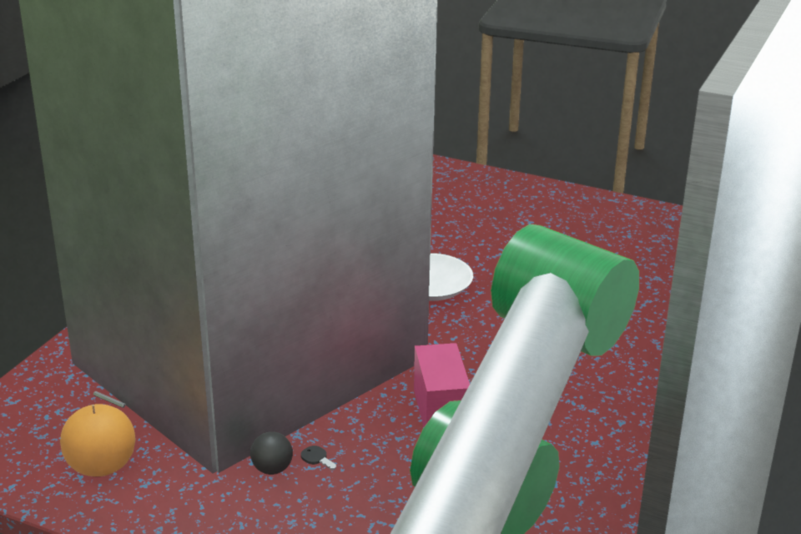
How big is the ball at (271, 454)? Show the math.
True size: about 4.3 cm
Opposite edges: (271, 432), (271, 474)
Size in the image = 474 - 432 = 42 px
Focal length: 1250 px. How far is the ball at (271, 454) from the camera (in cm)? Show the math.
Depth = focal length * true size / size in the image = 1250 * 4.3 / 42 = 128.0 cm
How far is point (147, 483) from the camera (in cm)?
128.9
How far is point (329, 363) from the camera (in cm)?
136.6
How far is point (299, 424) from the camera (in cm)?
136.9
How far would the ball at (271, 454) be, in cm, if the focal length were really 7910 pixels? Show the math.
Depth = focal length * true size / size in the image = 7910 * 4.3 / 42 = 809.8 cm
